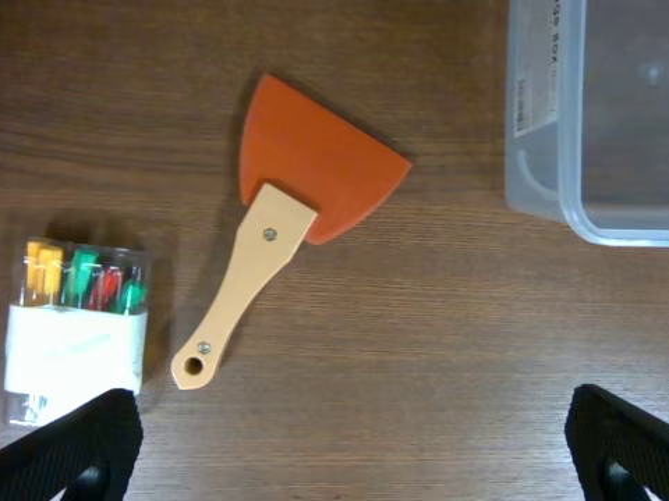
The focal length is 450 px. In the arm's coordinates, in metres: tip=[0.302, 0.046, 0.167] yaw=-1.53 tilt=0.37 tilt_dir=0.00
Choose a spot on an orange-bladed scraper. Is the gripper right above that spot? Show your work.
Orange-bladed scraper: pixel (322, 173)
Where the gripper would land: (350, 281)
Offset right in the image ≈ -0.015 m
Offset up in the image ≈ 0.064 m
Image right, in the arm's axes = (cos(yaw), sin(yaw)) = (cos(-1.53), sin(-1.53)) = (0.041, -0.999)
Image up, in the arm's axes = (-sin(yaw), cos(yaw)) = (0.999, 0.041)
Move = offset right × image right + offset up × image up = -0.015 × (0.041, -0.999) + 0.064 × (0.999, 0.041) = (0.063, 0.018) m
Goal = tip + move = (0.302, 0.046) + (0.063, 0.018) = (0.365, 0.064) m
Distance to move = √(0.063² + 0.018²) = 0.066 m
Lined up (within 0.02 m)? 0.066 ≥ 0.02, so no
